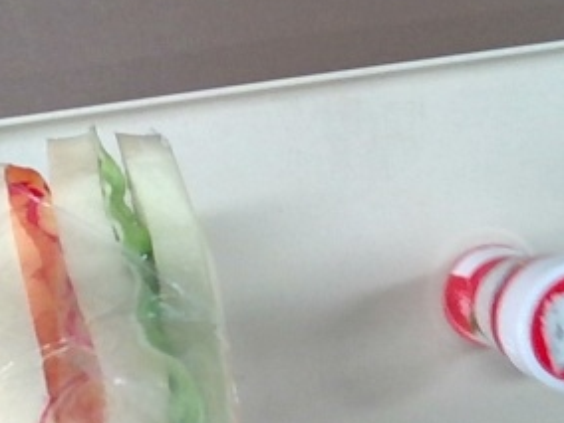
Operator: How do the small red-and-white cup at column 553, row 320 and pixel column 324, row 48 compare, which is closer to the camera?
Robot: The small red-and-white cup at column 553, row 320
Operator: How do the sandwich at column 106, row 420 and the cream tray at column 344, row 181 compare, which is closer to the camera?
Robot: The sandwich
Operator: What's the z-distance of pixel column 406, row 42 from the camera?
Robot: 15.0 inches
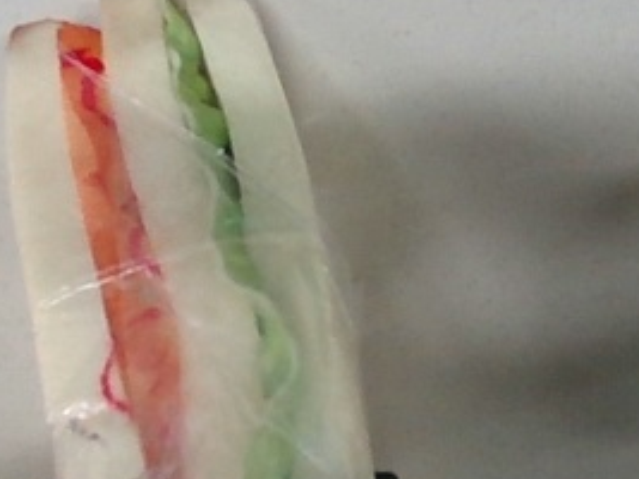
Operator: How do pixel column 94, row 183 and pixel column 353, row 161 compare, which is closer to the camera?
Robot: Pixel column 94, row 183
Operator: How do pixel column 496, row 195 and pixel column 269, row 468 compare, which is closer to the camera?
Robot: Pixel column 269, row 468
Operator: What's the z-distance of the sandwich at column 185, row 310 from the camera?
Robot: 5.0 inches
